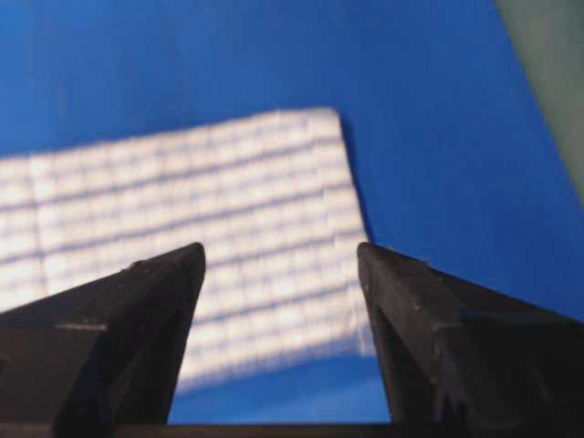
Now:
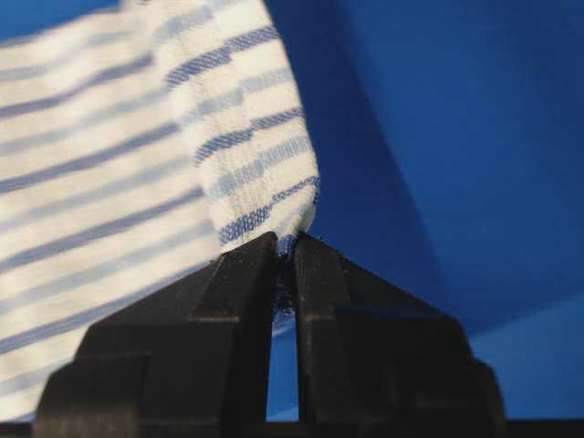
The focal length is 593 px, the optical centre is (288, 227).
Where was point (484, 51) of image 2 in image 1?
[432, 168]
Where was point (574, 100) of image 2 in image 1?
[496, 209]
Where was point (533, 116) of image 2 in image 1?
[464, 218]
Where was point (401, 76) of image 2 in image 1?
[368, 181]
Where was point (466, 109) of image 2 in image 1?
[415, 209]
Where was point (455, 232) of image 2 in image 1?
hidden
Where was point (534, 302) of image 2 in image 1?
hidden
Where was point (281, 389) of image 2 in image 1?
[258, 404]
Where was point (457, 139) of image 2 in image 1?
[406, 231]
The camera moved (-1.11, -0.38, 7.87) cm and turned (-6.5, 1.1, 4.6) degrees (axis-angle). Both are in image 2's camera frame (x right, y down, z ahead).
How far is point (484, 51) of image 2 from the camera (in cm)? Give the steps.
In image 1: (432, 168)
Lens distortion: small
Without the rotation = (432, 168) rotated by (6.5, -1.1, -4.6) degrees = (415, 88)
Disparity in x = 415 - 484 = -69 px
Pixels from centre = 415 - 288 = 127 px
Depth = (focal length × move right - pixels from centre × move ahead) / disparity = (593 × (-1.11) - 127 × 7.87) / (-69) = (-658.23 - 999.49) / (-69) = -1657.72 / (-69) = 24.0 cm
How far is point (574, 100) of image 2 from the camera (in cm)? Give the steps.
In image 1: (496, 209)
Lens distortion: small
Without the rotation = (496, 209) rotated by (6.5, -1.1, -4.6) degrees = (481, 125)
Disparity in x = 481 - 574 = -93 px
Pixels from centre = 481 - 288 = 193 px
Depth = (focal length × move right - pixels from centre × move ahead) / disparity = (593 × (-1.11) - 193 × 7.87) / (-93) = (-658.23 - 1518.91) / (-93) = -2177.14 / (-93) = 23.4 cm
